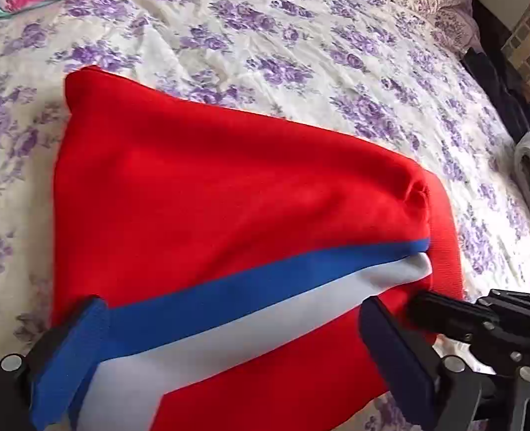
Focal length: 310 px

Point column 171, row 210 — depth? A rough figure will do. The distance between the lens and point column 171, row 210 is 0.13 m.
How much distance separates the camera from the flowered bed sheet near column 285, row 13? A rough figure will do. Relative to the camera, the flowered bed sheet near column 285, row 13 sits at a depth of 0.32 m.
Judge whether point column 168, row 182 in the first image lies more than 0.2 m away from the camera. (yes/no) No.
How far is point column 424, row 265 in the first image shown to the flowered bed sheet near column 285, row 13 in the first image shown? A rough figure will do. Going straight from point column 424, row 265 in the first image shown to the flowered bed sheet near column 285, row 13 in the first image shown covers 0.32 m.
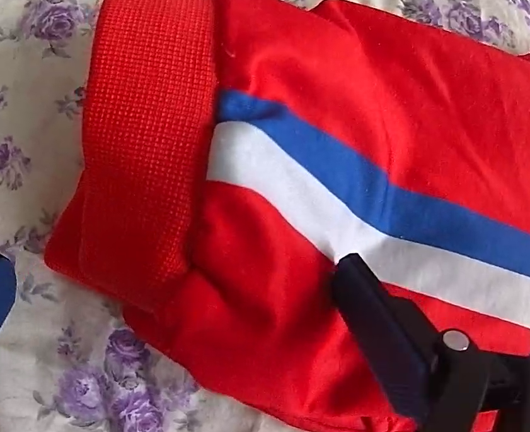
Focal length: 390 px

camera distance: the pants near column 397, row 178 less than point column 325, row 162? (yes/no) No.
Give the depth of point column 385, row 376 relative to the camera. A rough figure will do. Judging by eye, point column 385, row 376 is 0.08 m from the camera.
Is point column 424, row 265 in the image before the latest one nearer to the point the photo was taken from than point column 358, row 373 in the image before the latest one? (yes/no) No.
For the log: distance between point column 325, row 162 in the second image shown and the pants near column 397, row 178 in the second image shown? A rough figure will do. The estimated distance from the pants near column 397, row 178 in the second image shown to point column 325, row 162 in the second image shown is 0.04 m.
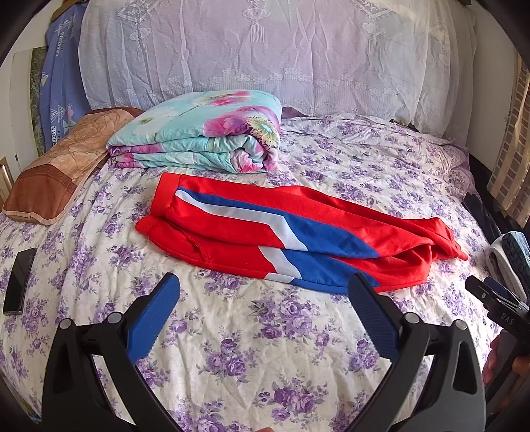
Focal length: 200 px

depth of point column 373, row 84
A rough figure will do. Judging by eye, point column 373, row 84 is 0.57 m from the camera.
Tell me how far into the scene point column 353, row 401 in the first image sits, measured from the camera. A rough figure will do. The distance from the camera to point column 353, row 401 in the first image comes out to 0.11 m.
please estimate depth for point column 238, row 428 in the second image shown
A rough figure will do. The distance from the camera to point column 238, row 428 in the second image shown is 0.12 m.
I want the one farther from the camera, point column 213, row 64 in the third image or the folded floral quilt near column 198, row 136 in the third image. Of the two, point column 213, row 64 in the third image and the folded floral quilt near column 198, row 136 in the third image, the farther is point column 213, row 64 in the third image.
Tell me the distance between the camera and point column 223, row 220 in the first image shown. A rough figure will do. Looking through the camera, point column 223, row 220 in the first image shown is about 0.14 m away.
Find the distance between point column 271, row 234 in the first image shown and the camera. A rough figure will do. Point column 271, row 234 in the first image shown sits 0.14 m from the camera.
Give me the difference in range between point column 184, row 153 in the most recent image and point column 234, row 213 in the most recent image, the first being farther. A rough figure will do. The depth gap between point column 234, row 213 in the most recent image and the farther point column 184, row 153 in the most recent image is 0.11 m.
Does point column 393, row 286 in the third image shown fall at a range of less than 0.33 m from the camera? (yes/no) Yes.
